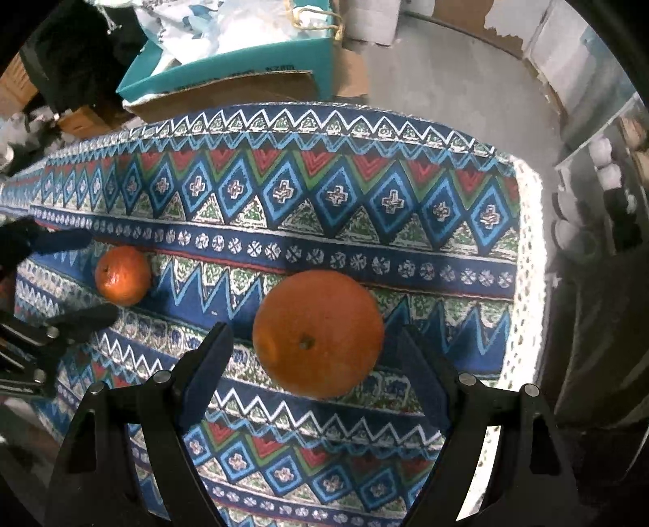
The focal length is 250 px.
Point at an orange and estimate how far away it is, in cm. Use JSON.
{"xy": [319, 326], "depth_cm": 10.2}
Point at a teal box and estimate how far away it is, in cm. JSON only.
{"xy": [307, 54], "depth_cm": 23.4}
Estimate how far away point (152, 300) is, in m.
0.17
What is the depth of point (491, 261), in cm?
13.2
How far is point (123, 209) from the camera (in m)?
0.18
